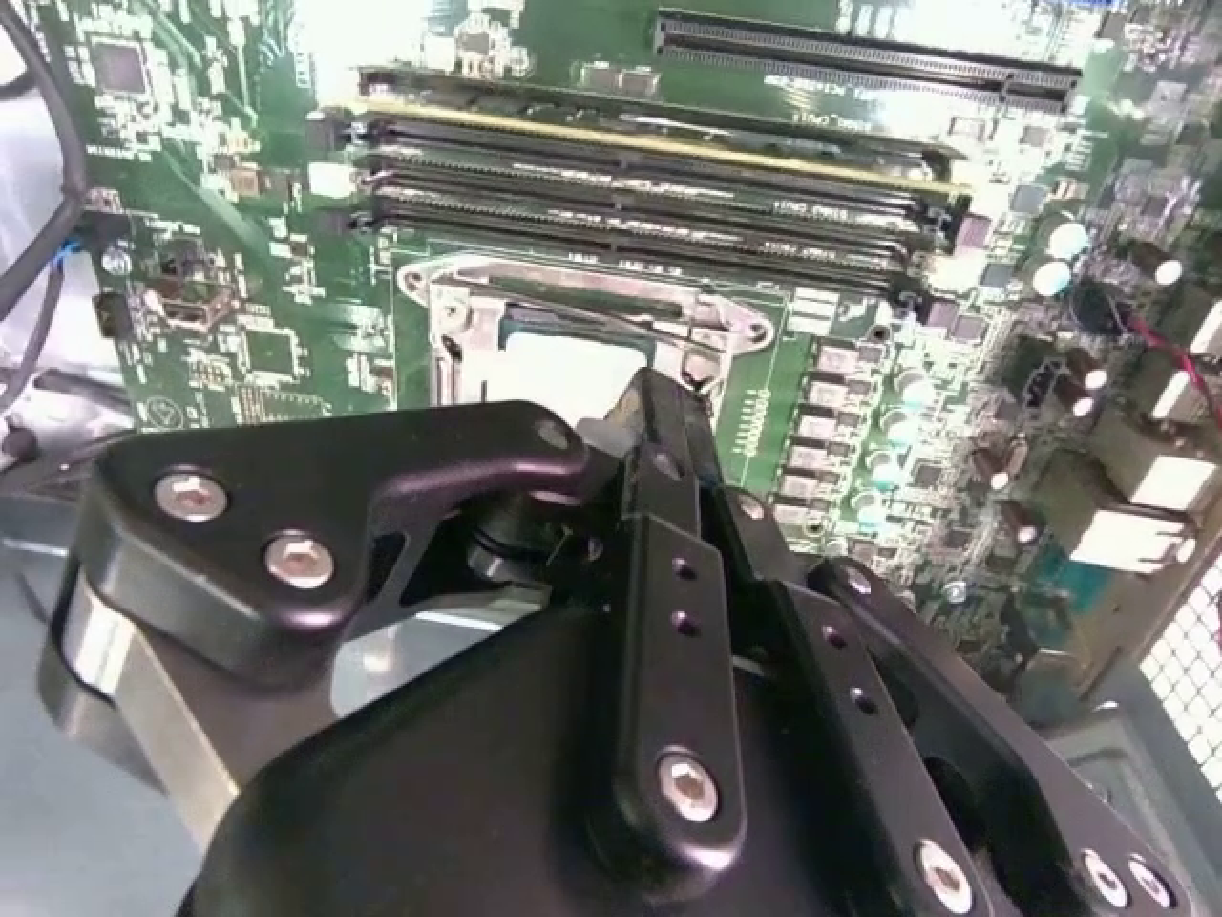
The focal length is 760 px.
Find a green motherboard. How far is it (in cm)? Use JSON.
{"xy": [860, 218], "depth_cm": 18.6}
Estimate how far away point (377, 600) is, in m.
0.093
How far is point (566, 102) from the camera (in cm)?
17.7
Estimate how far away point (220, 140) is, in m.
0.194
